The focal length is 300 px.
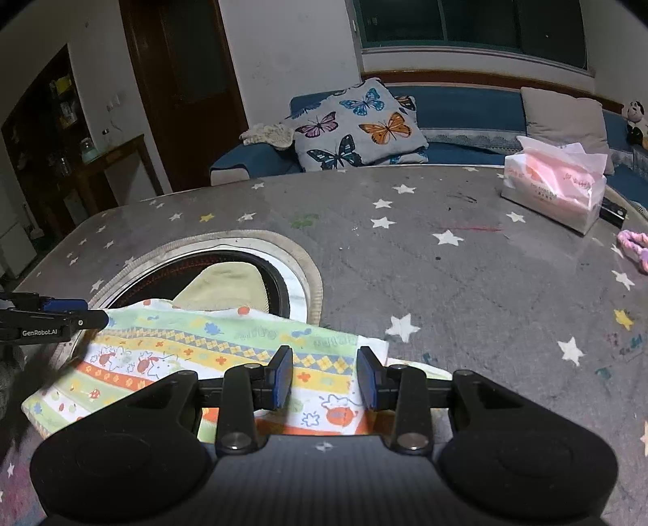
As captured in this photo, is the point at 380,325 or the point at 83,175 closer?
the point at 380,325

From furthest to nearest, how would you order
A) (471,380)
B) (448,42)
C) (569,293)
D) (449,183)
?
(448,42), (449,183), (569,293), (471,380)

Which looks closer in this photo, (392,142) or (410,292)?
(410,292)

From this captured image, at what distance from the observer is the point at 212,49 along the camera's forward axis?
1.557 m

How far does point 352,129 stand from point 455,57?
4.097ft

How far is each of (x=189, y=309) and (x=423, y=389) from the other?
227mm

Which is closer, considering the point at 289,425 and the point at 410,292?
the point at 289,425

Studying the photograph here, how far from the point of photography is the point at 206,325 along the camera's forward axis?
0.212 metres

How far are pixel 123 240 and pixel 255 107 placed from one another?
1.673m

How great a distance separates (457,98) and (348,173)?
139.6 centimetres

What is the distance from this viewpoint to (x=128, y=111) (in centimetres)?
178.6

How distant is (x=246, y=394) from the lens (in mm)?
78

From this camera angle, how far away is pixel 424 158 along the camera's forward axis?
1292 mm

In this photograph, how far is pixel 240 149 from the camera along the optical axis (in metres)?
1.251

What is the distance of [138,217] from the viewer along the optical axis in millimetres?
495

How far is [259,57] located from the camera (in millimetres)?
1480

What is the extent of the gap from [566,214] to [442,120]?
147.2 centimetres

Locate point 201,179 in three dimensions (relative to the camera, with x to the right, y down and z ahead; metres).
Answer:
(-0.996, -0.826, 2.231)

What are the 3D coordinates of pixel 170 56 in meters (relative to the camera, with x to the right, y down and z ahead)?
(-1.181, -1.731, 1.620)

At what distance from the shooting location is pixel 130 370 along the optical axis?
182 millimetres

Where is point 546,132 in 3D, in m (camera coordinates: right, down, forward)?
(1.218, -0.809, 1.157)

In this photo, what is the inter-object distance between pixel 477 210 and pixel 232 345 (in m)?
0.286

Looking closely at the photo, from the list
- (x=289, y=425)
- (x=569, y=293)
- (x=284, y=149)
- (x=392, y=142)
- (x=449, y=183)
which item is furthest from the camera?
(x=284, y=149)
